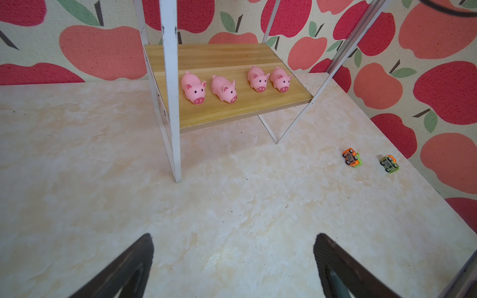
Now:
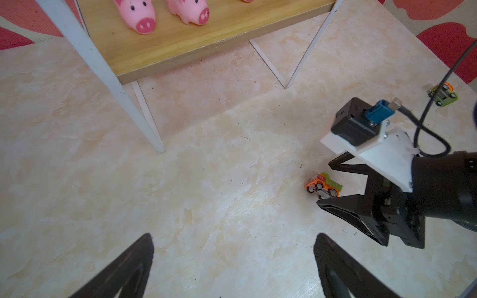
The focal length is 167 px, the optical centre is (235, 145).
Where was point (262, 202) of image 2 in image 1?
[255, 233]
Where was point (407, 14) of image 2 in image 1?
[363, 102]
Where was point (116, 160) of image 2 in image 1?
[139, 183]
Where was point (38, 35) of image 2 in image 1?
[90, 77]
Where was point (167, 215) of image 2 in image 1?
[176, 236]
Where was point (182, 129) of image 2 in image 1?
[196, 165]
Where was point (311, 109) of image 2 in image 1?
[295, 162]
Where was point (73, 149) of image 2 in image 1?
[104, 170]
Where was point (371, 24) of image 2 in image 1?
[338, 105]
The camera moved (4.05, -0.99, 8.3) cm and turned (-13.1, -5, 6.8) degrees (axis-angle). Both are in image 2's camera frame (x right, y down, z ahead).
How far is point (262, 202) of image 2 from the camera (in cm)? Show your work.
Same point in image 1: (255, 233)
Lens distortion: small, but non-square pixels can throw off triangulation
Estimated depth ≈ 27.5 cm
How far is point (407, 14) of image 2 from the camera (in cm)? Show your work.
Same point in image 1: (363, 102)
Lens distortion: small, but non-square pixels can throw off triangulation
Estimated depth ≈ 52.2 cm
